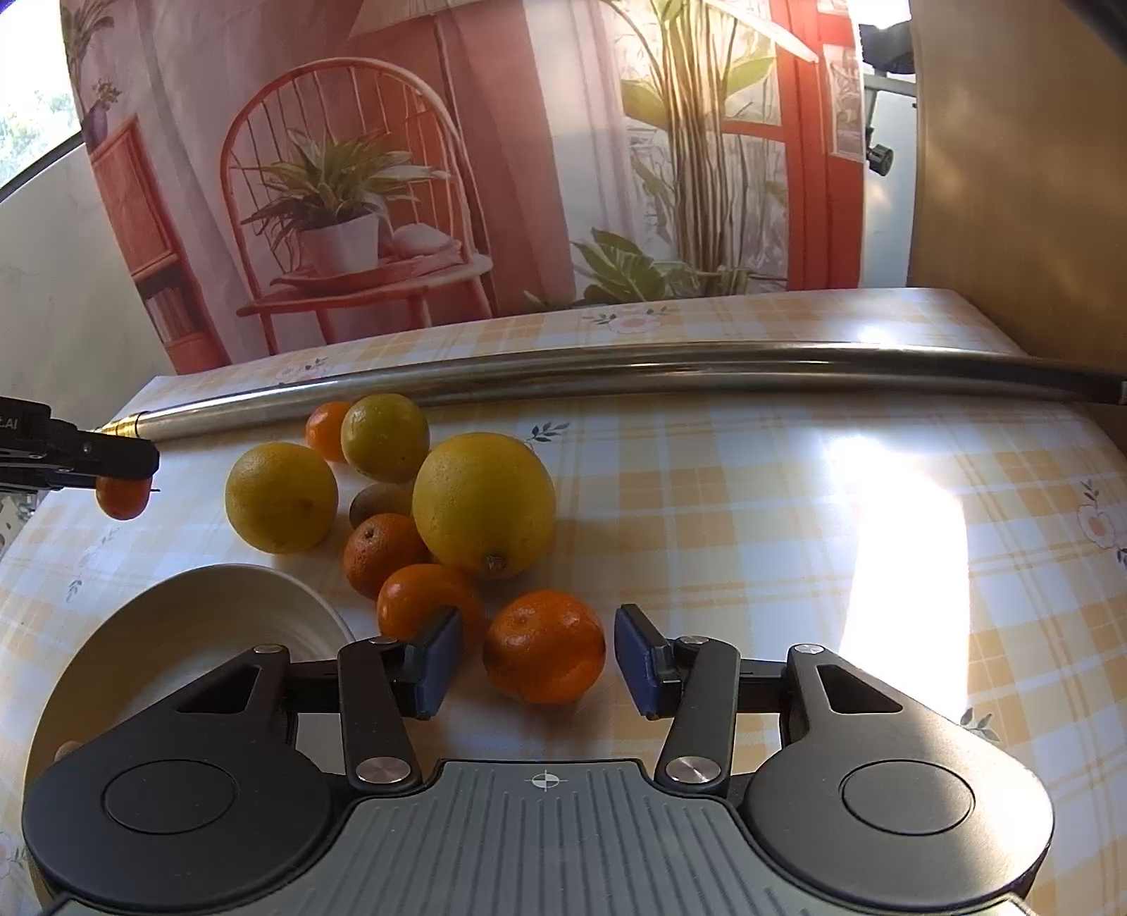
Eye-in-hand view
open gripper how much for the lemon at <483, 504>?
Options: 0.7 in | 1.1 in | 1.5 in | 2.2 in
2.2 in
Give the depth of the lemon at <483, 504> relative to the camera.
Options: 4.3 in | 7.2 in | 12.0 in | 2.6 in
7.2 in
